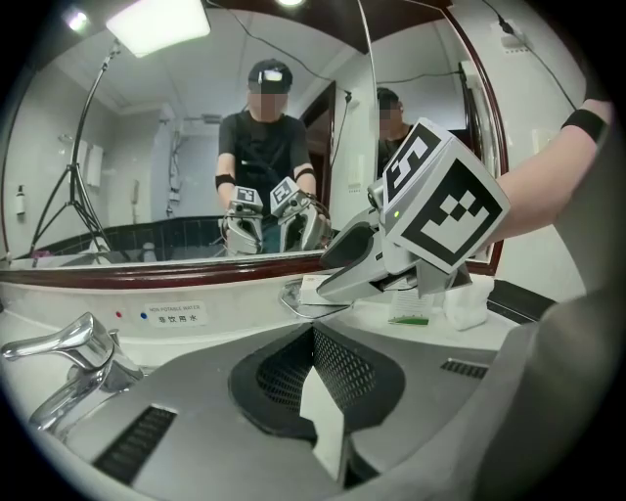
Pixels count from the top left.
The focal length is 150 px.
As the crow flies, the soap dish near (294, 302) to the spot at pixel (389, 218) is 6 inches.
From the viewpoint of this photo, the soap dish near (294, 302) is 8 inches away.
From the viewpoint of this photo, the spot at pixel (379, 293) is 5 inches away.
